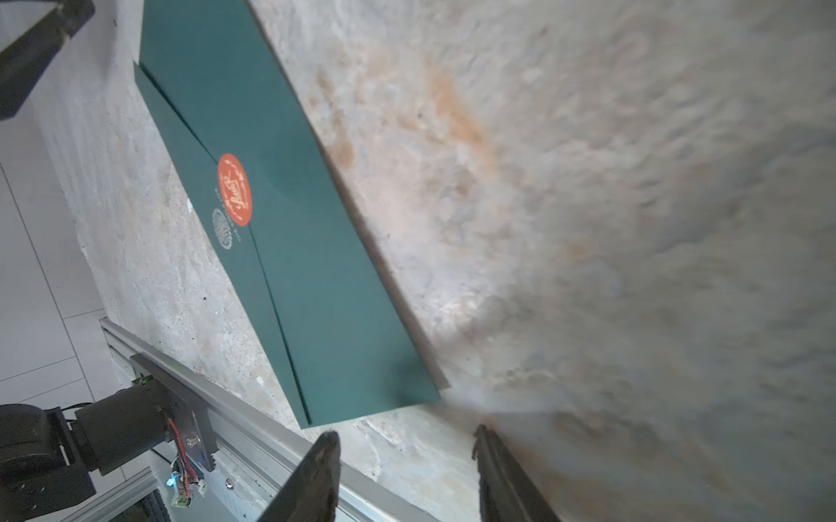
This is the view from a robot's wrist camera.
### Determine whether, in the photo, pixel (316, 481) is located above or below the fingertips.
below

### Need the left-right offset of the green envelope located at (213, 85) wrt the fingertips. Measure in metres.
left 0.089

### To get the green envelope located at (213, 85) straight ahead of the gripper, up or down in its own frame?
up

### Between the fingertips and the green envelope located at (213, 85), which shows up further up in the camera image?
the green envelope located at (213, 85)

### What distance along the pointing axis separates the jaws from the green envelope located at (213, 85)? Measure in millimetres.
92

